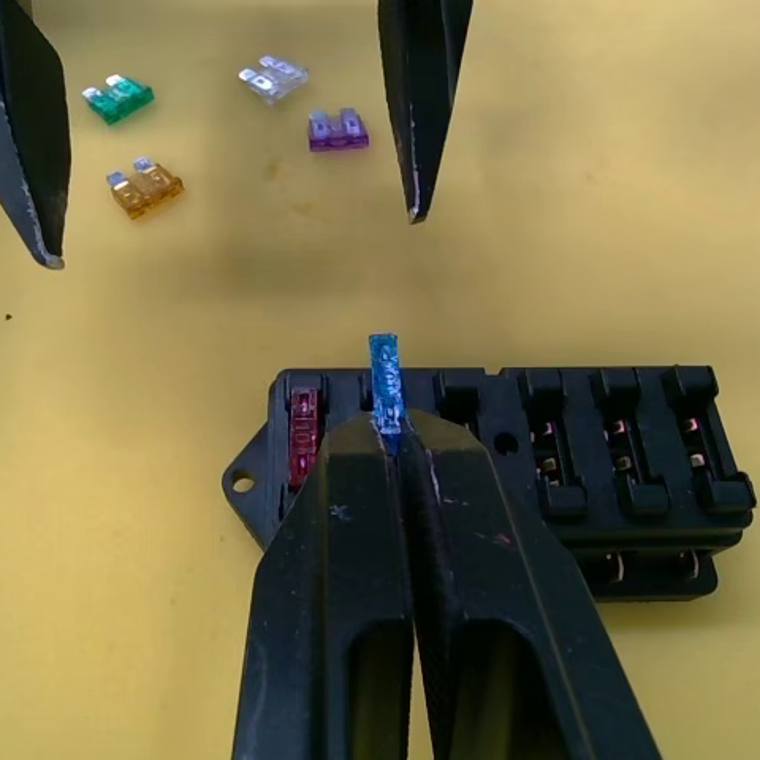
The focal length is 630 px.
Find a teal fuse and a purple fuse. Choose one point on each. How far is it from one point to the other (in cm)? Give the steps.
Teal fuse: pixel (129, 95), depth ≈ 19.3 cm
Purple fuse: pixel (331, 133), depth ≈ 18.7 cm
Offset across the image ≈ 6.5 cm
Depth offset = 19.3 - 18.7 = 0.6 cm
Total distance = √(offset across the image² + depth offset²) = √(6.5² + 0.6²) = 6.5 cm
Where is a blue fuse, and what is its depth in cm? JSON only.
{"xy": [388, 399], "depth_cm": 10.4}
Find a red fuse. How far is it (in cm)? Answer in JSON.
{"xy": [304, 420], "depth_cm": 12.2}
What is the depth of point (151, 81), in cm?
20.3
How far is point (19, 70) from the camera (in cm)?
11.3
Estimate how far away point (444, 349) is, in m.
0.16
